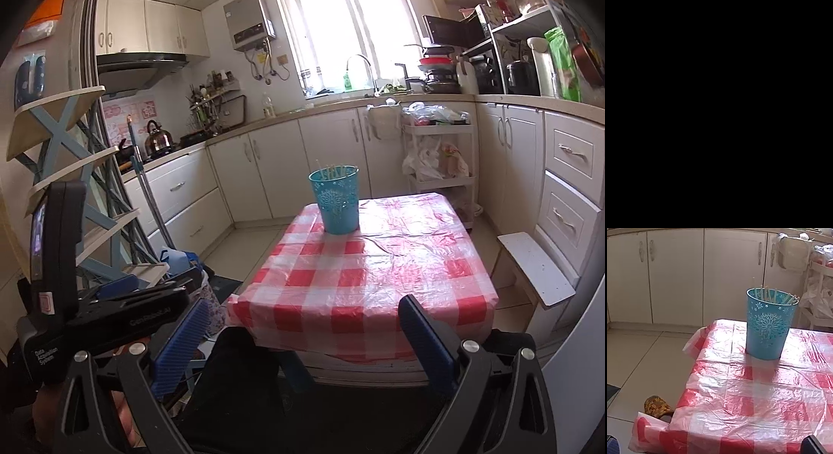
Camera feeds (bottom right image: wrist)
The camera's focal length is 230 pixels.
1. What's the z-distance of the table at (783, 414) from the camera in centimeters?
40.4 cm.
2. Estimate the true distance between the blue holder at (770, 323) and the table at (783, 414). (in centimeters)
21.9 cm.
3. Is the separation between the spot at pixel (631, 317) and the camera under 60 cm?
No.
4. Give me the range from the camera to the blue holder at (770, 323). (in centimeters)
52.6 cm.
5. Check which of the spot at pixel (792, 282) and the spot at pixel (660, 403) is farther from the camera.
The spot at pixel (792, 282).
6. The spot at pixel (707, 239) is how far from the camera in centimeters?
128.0 cm.
